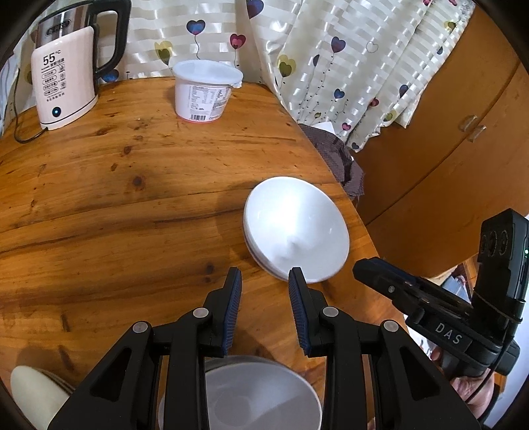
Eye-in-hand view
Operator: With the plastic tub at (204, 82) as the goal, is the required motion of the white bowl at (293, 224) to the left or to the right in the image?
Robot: Left.
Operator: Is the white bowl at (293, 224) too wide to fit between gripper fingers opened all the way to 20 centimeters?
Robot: No.
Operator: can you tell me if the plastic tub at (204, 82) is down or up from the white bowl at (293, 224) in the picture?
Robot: Up.
